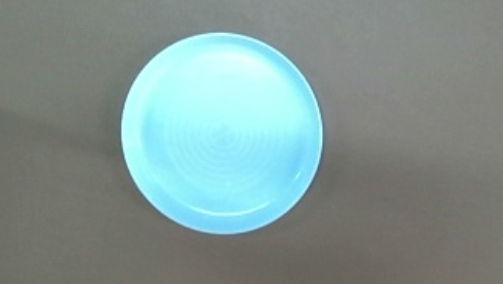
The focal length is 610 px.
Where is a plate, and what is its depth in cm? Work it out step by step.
Position in the image: (221, 114)
Edges: (120, 133), (321, 133)
Size in pixels = 321 - 120 = 201 px
Physical size ~ 18.7 cm
Depth = focal length * physical size / size in pixels = 610 * 18.7 / 201 = 56.8 cm
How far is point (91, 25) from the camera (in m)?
0.549
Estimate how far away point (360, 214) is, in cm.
59.5
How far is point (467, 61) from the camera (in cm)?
56.1
